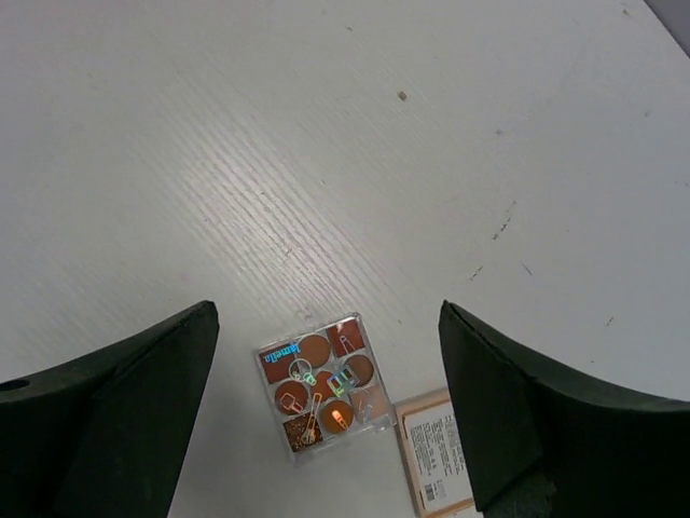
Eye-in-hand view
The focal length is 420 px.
> How far are the fingers' ends from the palette located at (319, 372)? Answer in cm.
about 10.9 centimeters
> Is the gripper more to the left than the printed label located at (432, 426) is?
yes
